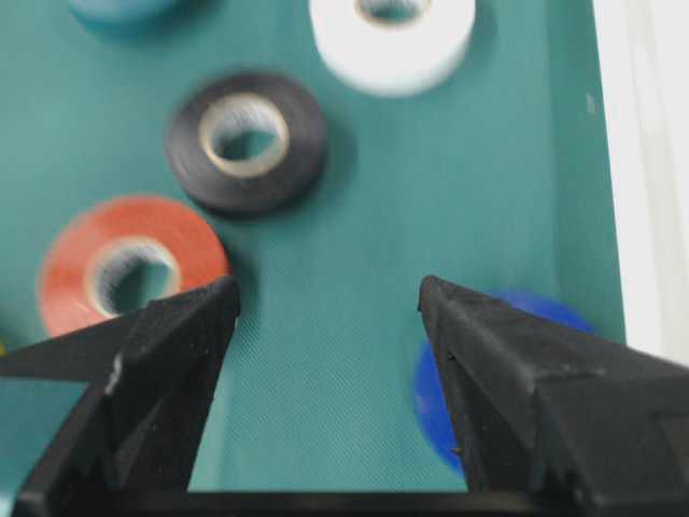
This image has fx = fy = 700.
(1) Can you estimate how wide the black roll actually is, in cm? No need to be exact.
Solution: Around 7 centimeters, I'd say.
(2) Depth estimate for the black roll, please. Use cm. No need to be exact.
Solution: Maybe 31 centimeters.
